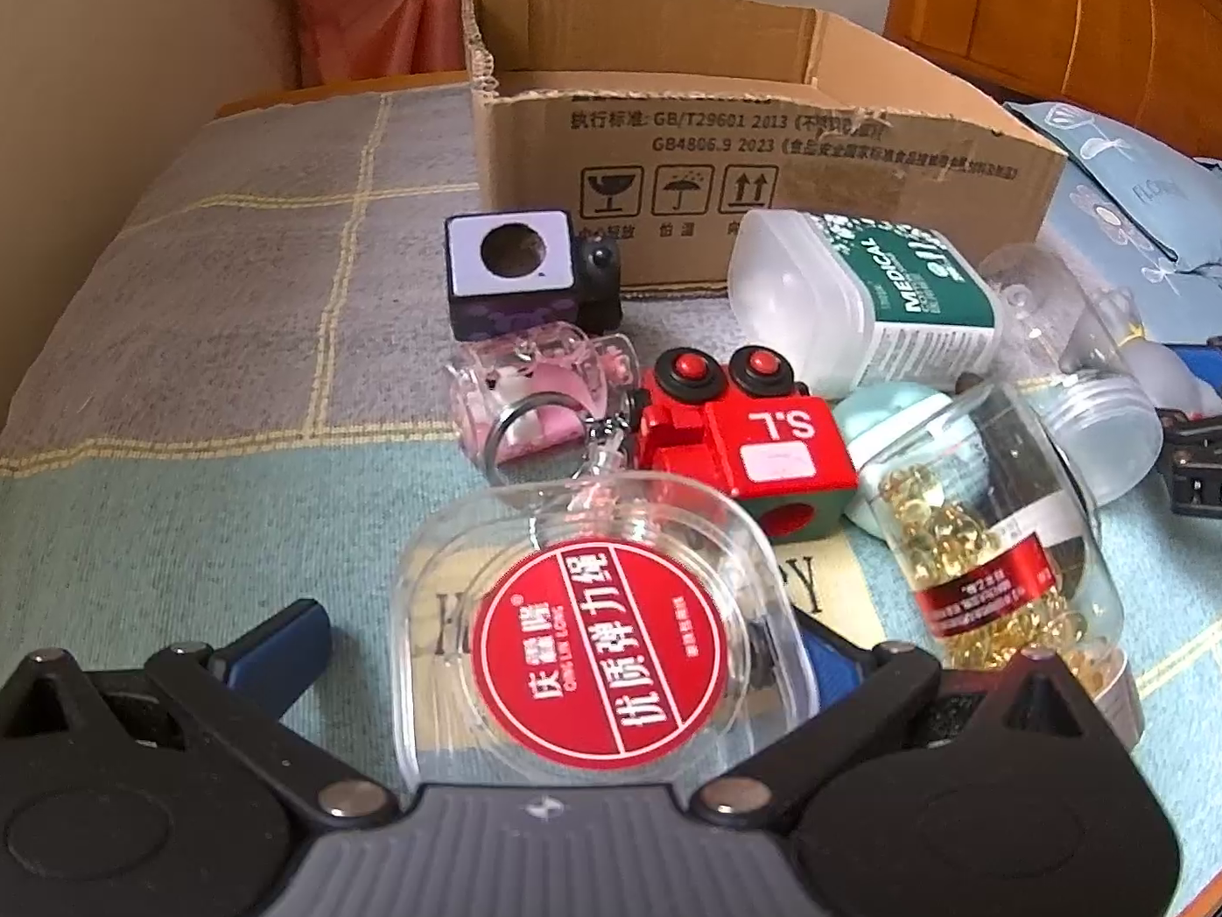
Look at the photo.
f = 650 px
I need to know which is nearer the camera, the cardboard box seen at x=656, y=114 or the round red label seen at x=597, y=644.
The round red label is closer to the camera.
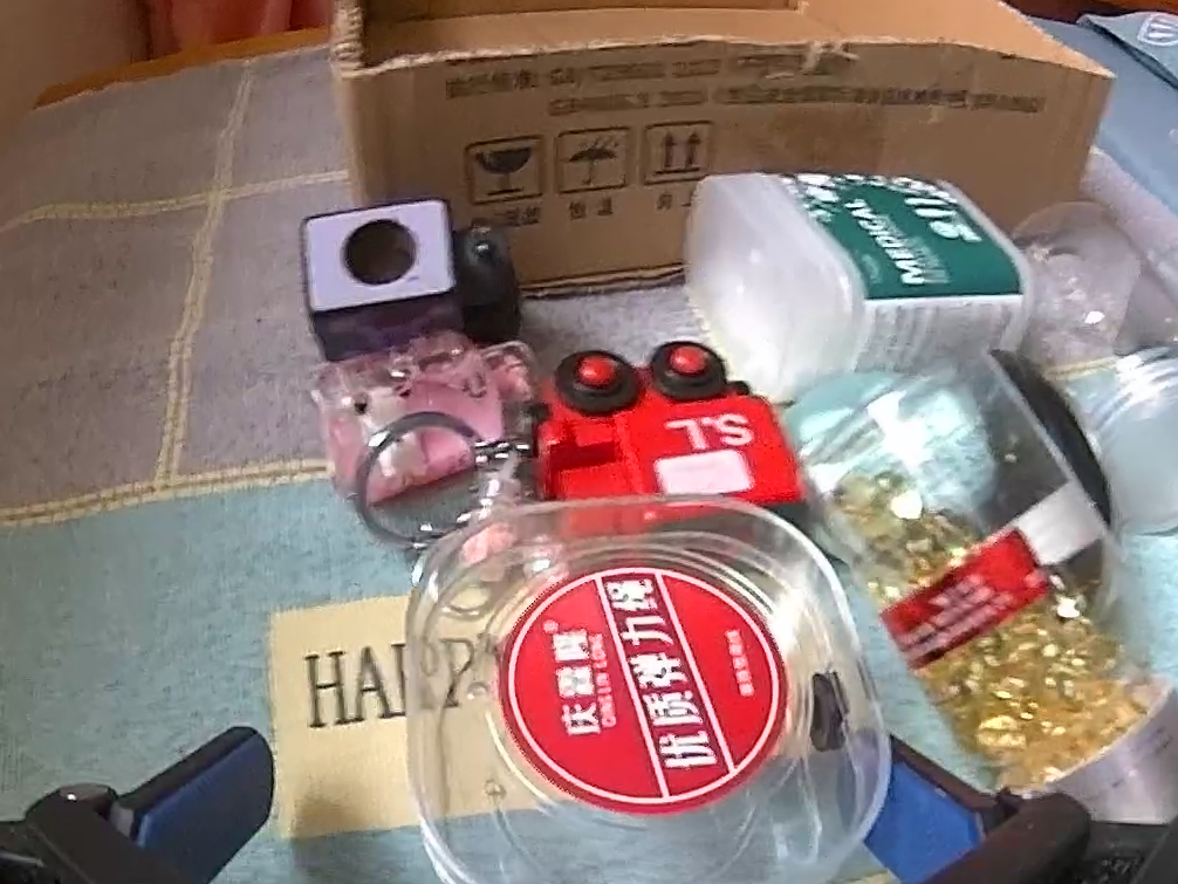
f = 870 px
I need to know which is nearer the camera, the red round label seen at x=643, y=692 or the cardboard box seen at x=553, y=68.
The red round label is closer to the camera.
